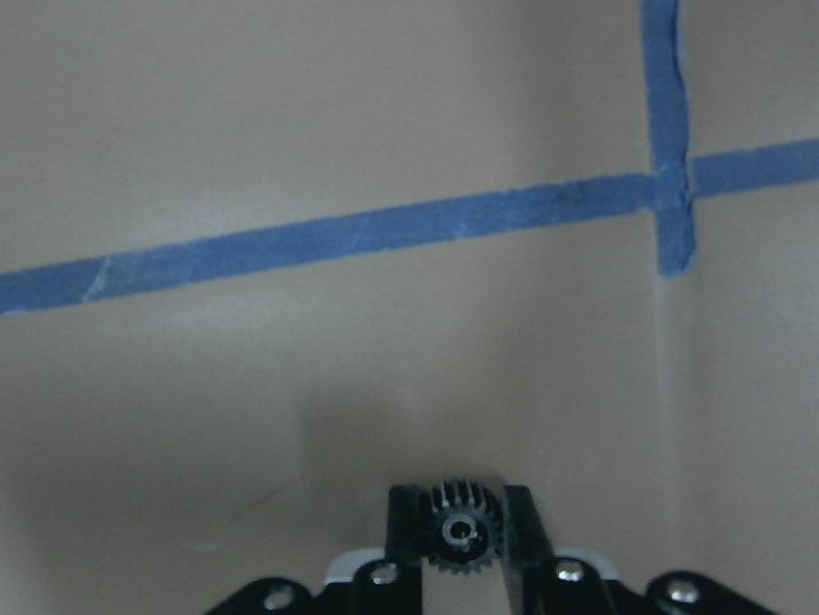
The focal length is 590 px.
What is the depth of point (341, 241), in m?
0.148
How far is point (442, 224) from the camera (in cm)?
14.9
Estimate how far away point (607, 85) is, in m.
0.145
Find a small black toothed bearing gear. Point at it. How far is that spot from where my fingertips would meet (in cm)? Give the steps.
Where the fingertips would meet: at (458, 522), depth: about 16.0 cm
Small black toothed bearing gear: at (467, 524), depth: about 15.6 cm
Ahead = object depth - fingertip depth = 15.6 - 16.0 = -0.4 cm
Right of the fingertips: about 0.2 cm
Down from the fingertips: about -0.1 cm
Distance = sqrt(ahead^2 + right^2 + down^2) = sqrt((-0.4)^2 + 0.2^2 + (-0.1)^2) = 0.5 cm
